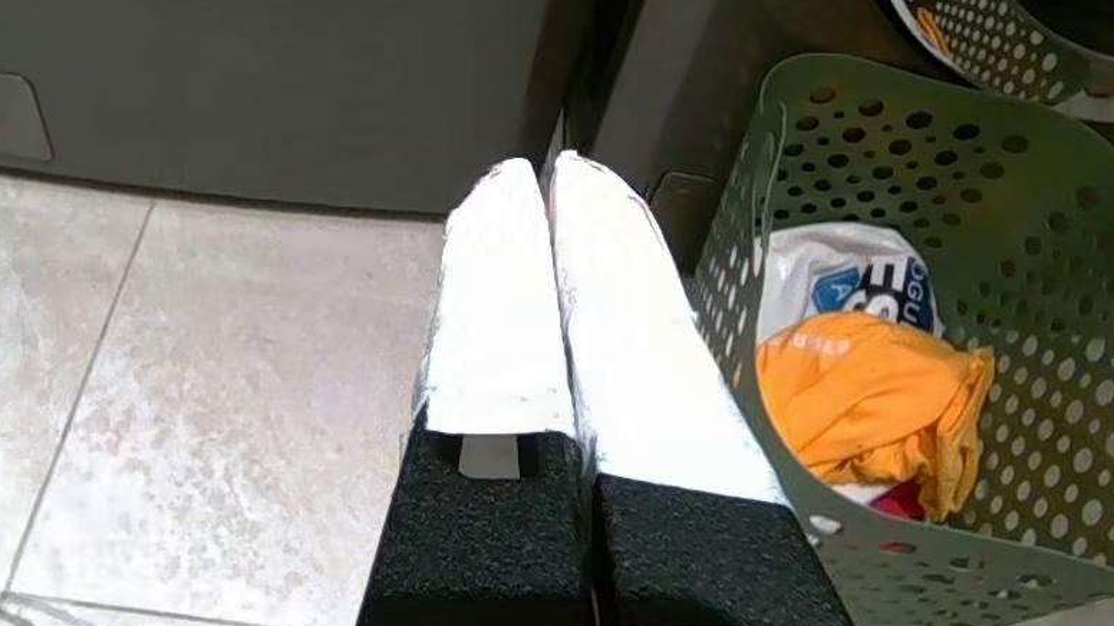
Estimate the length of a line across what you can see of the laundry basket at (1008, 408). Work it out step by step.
Actual size ≈ 38.2 cm
Endpoints: (915, 76), (1064, 607)
Size in pixels = √((1064 - 915)² + (607 - 76)²) = 552 px
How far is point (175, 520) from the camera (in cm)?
73.0
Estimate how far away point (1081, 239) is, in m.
0.71
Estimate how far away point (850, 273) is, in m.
0.82
